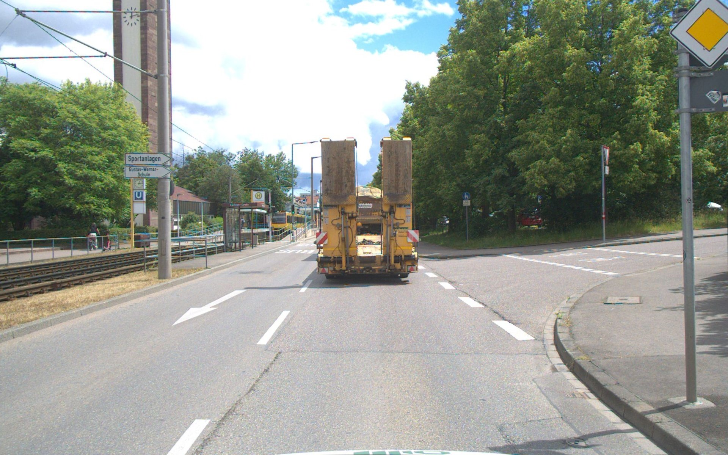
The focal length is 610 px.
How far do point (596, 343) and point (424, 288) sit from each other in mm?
7110

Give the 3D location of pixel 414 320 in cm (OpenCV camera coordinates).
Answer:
(70, 145, 964)

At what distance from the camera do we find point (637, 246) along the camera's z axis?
21.8 metres

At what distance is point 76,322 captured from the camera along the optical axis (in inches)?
374

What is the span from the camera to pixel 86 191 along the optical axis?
39.0 m

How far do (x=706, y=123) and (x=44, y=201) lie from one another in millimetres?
38566

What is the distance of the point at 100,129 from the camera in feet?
133

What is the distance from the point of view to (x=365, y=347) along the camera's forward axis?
25.1ft

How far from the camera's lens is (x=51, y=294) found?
1439 centimetres

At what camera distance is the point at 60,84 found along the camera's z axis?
49463 millimetres

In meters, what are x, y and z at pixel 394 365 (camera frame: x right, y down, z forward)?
(0.27, 1.48, 6.69)

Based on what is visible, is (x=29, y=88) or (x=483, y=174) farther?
(x=29, y=88)

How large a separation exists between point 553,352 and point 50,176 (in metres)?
39.4

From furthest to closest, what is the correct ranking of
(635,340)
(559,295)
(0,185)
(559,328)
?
1. (0,185)
2. (559,295)
3. (559,328)
4. (635,340)

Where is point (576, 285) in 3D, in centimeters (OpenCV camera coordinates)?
(438, 125, 1302)

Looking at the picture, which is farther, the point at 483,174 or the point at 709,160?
the point at 483,174

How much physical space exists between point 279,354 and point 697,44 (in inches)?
205

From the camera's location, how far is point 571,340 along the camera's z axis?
7.43m

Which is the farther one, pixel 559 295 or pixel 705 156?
pixel 705 156

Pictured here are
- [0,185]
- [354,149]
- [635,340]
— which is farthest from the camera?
[0,185]

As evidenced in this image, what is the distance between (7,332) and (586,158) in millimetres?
23143

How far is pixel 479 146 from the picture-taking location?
31814 millimetres

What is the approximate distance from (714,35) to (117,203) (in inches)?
1655
